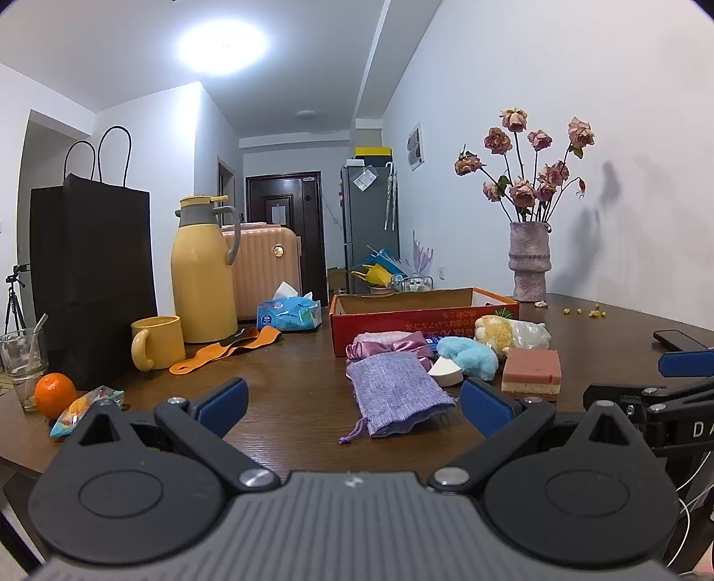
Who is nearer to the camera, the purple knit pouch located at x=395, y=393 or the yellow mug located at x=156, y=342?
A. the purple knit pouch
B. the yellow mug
A.
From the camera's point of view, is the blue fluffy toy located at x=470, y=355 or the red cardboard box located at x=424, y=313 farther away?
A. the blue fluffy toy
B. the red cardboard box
B.
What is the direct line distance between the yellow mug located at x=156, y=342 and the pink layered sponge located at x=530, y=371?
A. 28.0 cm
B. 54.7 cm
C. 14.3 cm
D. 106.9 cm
B.
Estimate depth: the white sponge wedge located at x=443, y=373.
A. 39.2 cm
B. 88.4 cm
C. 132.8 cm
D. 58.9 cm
A.
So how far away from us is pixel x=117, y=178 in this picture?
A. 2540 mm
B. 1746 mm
A.
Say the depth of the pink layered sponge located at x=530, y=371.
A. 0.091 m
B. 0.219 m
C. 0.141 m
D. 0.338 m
D.
